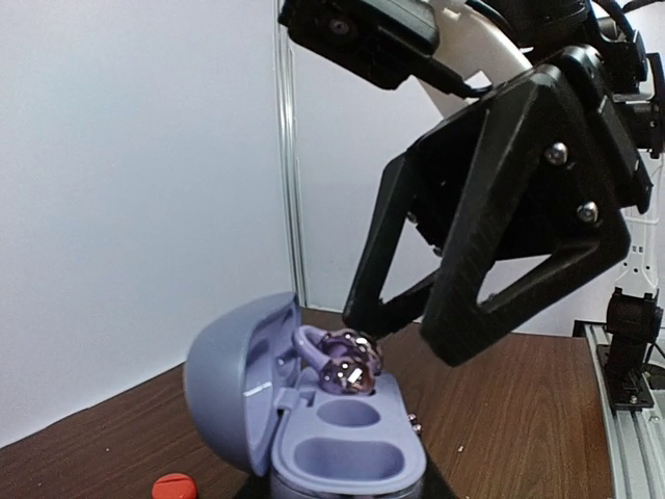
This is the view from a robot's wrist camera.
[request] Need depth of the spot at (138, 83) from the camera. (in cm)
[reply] Roughly 53.1 centimetres.
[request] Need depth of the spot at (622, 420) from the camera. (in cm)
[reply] Roughly 31.8 centimetres.
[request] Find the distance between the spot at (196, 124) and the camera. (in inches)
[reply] Roughly 26.0 inches.
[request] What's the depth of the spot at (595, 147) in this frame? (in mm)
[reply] Roughly 80 millimetres.
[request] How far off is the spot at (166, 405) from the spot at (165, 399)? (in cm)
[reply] Roughly 2.3 centimetres.
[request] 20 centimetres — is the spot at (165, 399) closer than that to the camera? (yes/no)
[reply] No.
